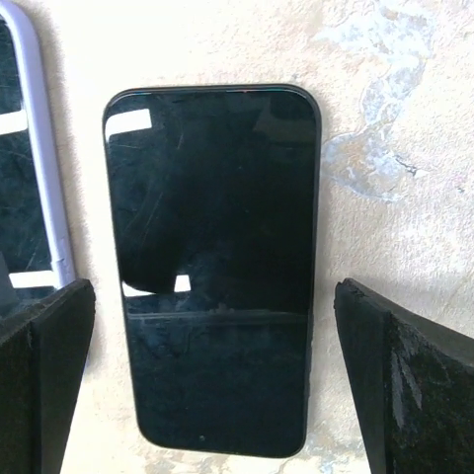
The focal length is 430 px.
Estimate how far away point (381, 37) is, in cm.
12.6
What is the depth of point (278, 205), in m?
0.144
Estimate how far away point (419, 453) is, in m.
0.087
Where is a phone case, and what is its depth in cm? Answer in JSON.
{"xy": [24, 35], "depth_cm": 13.2}
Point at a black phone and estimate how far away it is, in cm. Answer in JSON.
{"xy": [212, 147], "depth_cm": 14.0}
